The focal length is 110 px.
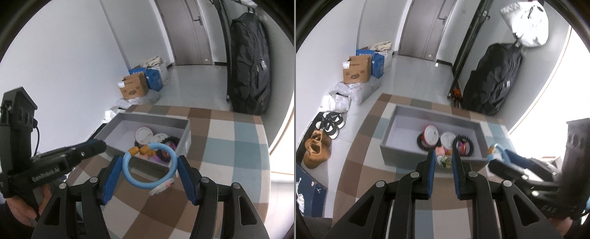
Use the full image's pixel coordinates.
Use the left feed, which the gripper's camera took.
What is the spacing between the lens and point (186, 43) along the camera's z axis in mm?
1783

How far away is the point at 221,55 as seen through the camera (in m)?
1.573

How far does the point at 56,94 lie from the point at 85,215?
40.81 inches

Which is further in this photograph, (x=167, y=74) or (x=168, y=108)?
(x=167, y=74)

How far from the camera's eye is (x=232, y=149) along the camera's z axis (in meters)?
0.176

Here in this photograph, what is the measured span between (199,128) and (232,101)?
0.347 meters

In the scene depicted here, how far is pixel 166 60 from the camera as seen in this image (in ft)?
6.782

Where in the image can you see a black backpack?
(250, 73)

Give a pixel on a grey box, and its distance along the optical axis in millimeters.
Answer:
(117, 125), 285 millimeters

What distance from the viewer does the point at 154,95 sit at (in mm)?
1212

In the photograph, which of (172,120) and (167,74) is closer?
(172,120)

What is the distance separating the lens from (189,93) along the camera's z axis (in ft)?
3.945

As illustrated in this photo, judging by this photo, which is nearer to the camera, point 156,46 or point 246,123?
point 246,123

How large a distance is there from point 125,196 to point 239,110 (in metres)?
0.515

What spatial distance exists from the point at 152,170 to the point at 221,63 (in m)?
2.505

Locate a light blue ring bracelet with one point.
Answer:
(126, 171)

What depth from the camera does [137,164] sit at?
7.38 inches

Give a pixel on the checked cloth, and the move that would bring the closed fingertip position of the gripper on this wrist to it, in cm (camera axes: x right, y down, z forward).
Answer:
(229, 147), offset (15.8, 0.2, 5.4)

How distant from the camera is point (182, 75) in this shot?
1.698m

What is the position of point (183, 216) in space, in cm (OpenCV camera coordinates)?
(5.0, 13.2, 12.5)

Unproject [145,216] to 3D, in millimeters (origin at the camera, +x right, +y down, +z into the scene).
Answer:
(-8, 142, 140)
